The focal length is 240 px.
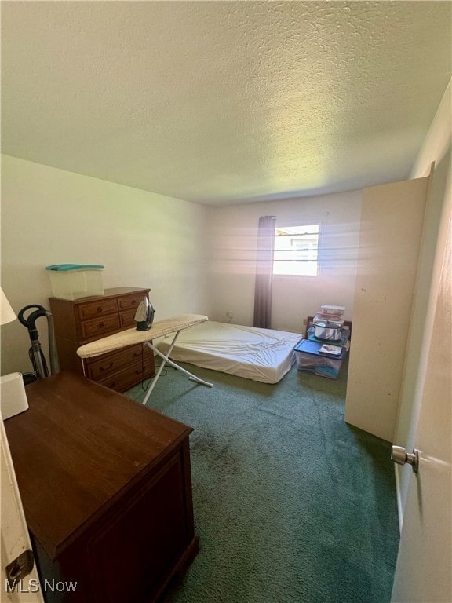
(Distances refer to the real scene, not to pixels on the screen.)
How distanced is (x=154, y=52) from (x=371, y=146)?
1803mm

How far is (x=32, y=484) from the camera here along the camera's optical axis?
34.4 inches

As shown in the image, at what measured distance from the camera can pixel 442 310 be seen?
67 cm

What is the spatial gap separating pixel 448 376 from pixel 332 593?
4.21 ft

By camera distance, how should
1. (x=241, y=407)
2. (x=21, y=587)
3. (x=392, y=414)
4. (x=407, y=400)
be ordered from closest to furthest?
1. (x=21, y=587)
2. (x=407, y=400)
3. (x=392, y=414)
4. (x=241, y=407)

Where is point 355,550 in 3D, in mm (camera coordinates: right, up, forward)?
(671, -1287, 1249)

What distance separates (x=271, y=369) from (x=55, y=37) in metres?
2.81

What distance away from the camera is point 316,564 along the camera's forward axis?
1199 millimetres

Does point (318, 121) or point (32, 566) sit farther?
point (318, 121)

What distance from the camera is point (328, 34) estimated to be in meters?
0.95

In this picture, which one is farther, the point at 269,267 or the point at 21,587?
the point at 269,267

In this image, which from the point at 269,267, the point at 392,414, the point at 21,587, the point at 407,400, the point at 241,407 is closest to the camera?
the point at 21,587

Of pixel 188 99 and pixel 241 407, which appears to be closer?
pixel 188 99

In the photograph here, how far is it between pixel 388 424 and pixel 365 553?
3.18 ft

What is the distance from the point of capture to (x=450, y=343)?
551mm

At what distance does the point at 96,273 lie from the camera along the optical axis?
2.59 meters

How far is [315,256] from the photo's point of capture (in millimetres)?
3965

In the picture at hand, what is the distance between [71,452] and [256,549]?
107 centimetres

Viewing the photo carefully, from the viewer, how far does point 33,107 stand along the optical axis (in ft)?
4.58

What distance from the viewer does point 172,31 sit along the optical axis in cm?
93

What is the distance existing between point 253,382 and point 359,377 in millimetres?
1166

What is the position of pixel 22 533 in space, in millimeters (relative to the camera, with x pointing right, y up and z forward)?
(-369, -420, 438)

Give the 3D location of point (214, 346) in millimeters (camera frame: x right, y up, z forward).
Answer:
(-159, -630, 3375)
